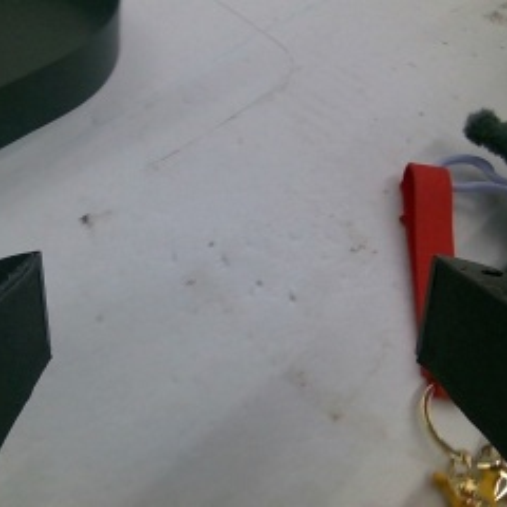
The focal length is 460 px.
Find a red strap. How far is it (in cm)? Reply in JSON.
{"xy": [425, 184], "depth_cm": 20.4}
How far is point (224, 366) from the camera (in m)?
0.17
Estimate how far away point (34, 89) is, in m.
0.20
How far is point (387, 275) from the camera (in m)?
0.20
